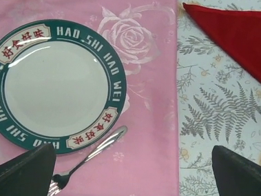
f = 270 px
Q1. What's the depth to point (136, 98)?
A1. ~422 millimetres

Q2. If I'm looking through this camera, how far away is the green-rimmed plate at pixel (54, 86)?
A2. ~400 millimetres

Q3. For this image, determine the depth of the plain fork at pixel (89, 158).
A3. ~381 millimetres

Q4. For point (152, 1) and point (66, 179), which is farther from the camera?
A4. point (152, 1)

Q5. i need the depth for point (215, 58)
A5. ~475 millimetres

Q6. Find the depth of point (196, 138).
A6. ~427 millimetres

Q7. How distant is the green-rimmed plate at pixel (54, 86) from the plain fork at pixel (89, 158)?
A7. ~118 millimetres

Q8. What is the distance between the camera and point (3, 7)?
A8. ~422 millimetres

